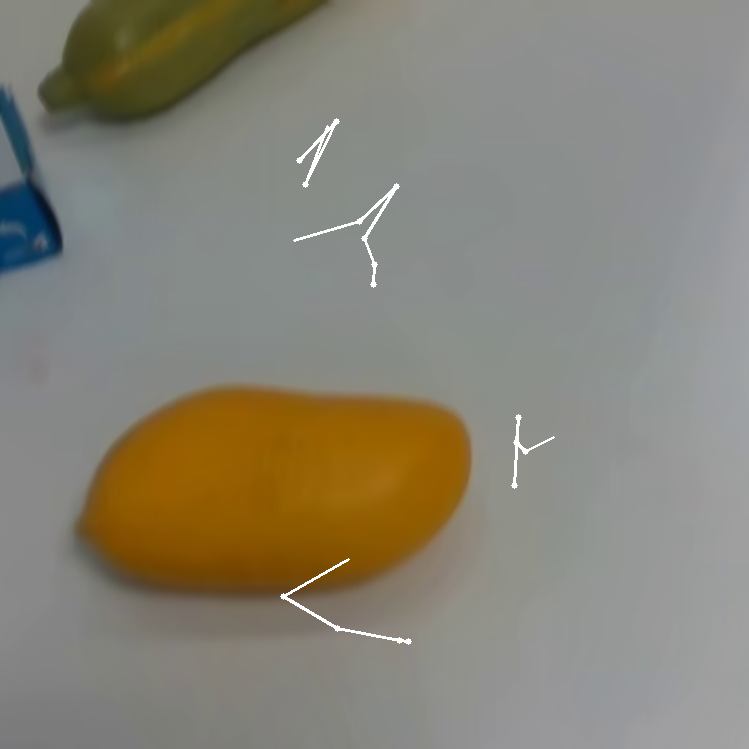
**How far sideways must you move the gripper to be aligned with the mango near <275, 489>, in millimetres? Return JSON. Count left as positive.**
{"left_mm": 48}

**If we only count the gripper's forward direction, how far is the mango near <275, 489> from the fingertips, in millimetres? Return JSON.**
{"answer_mm": 211}

